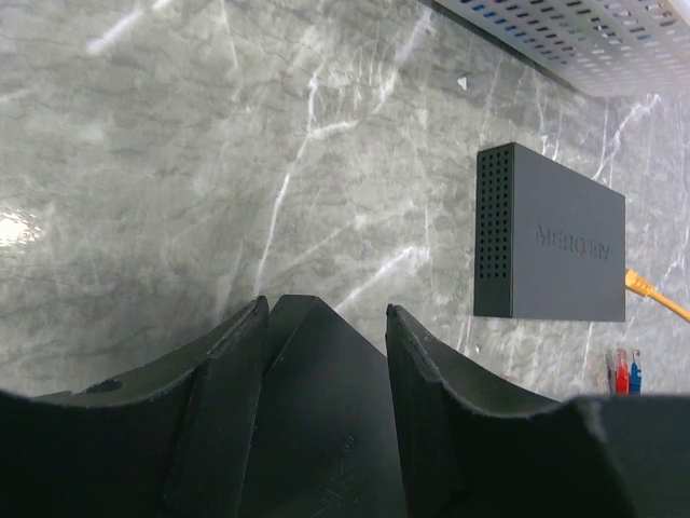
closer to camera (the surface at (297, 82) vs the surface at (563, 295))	the surface at (297, 82)
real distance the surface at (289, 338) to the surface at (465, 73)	19.6cm
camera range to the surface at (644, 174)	43.2cm
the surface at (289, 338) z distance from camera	15.1cm
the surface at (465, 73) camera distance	25.2cm
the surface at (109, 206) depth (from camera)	13.5cm
